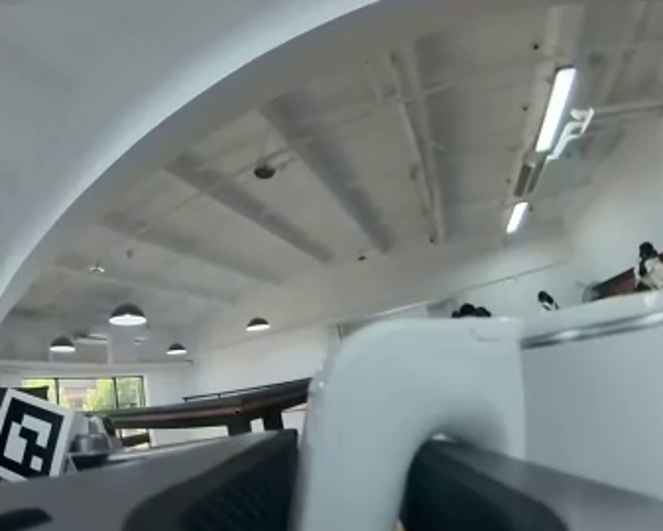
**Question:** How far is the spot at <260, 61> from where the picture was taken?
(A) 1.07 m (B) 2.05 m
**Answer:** (A)

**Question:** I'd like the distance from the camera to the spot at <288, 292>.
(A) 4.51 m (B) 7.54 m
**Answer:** (B)

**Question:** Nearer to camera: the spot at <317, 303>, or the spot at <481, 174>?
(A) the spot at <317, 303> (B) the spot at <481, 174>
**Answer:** (B)

